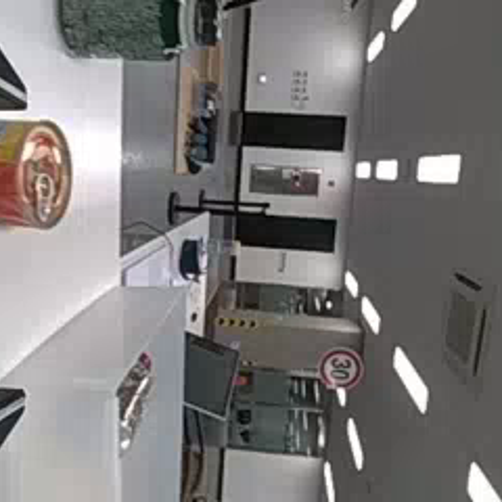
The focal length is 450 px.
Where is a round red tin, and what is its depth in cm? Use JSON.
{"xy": [19, 176], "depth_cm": 28.3}
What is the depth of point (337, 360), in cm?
474.7
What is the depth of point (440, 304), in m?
4.445
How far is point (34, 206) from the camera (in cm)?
30.1
